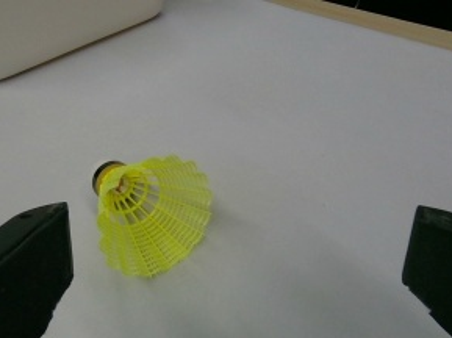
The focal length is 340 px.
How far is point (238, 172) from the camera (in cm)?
22.7
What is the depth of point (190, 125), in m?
0.266
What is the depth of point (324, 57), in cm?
32.4
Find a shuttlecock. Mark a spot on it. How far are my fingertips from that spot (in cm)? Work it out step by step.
Where the fingertips would meet: pixel (229, 207), depth ≈ 11.2 cm
Shuttlecock: pixel (152, 213), depth ≈ 20.5 cm
Forward = object depth - fingertip depth = 20.5 - 11.2 = 9.3 cm
Right of the fingertips ≈ -3.9 cm
Down from the fingertips ≈ 0.9 cm
Distance = √(forward² + right² + down²) = √(9.3² + (-3.9)² + 0.9²) = 10.1 cm
